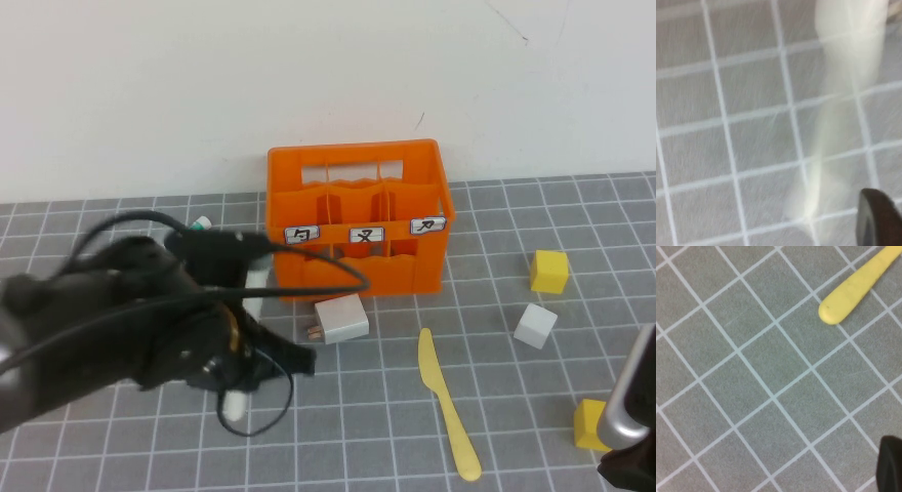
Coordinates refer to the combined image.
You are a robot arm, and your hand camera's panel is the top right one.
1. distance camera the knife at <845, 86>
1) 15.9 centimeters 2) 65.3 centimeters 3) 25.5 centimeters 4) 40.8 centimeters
3)
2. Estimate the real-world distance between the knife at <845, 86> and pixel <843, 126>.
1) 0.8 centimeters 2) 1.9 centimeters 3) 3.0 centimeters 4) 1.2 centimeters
3)
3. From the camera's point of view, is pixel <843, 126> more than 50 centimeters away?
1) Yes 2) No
2)
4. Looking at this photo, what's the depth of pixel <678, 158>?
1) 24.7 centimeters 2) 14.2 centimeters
1)
